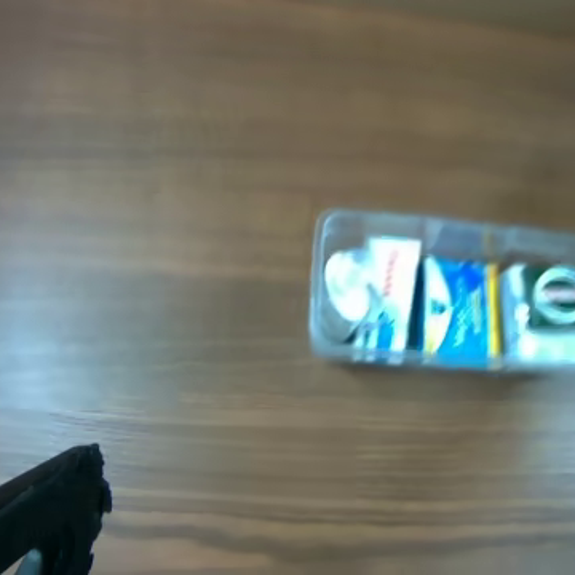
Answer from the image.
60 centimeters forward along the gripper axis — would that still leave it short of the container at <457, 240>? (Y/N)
N
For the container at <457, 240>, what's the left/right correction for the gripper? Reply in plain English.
Best guess: 9.8 centimeters right.
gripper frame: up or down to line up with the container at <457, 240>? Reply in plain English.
You'd move down.
